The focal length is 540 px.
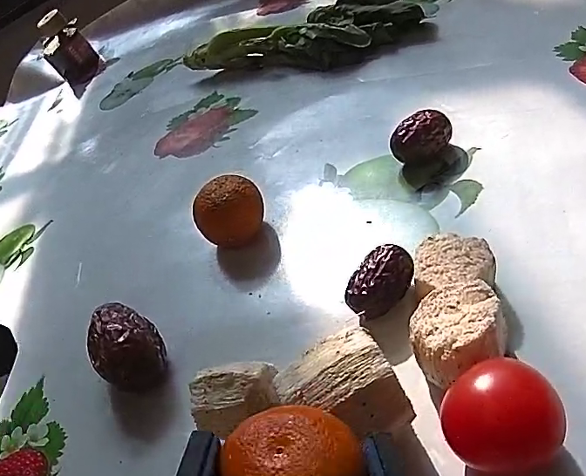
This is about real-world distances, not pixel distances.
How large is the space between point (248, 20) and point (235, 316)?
405mm

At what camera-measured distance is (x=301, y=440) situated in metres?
0.101

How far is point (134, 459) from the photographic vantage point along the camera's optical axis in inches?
6.71

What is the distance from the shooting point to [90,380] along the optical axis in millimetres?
208

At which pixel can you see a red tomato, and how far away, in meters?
[502, 417], 0.114 meters

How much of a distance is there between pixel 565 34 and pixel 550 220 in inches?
6.97

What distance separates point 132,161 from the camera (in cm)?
35.3

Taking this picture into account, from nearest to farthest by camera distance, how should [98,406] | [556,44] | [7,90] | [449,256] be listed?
[449,256], [98,406], [556,44], [7,90]

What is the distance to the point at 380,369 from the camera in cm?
13.1

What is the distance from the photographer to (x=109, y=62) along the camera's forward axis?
63.0 cm

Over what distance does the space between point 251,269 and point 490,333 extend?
0.113 meters

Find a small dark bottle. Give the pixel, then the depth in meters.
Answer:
[71,48], 0.611 meters

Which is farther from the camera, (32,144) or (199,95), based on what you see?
(32,144)

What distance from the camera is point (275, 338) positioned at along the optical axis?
7.46 inches

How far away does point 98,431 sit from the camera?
18.6cm

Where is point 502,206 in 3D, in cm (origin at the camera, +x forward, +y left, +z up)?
(19.8, -8.2, 1.4)

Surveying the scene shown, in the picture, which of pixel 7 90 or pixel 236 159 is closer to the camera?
pixel 236 159

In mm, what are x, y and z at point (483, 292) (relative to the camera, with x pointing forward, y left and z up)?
(148, -55, -15)

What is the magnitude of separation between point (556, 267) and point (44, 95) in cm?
67.3
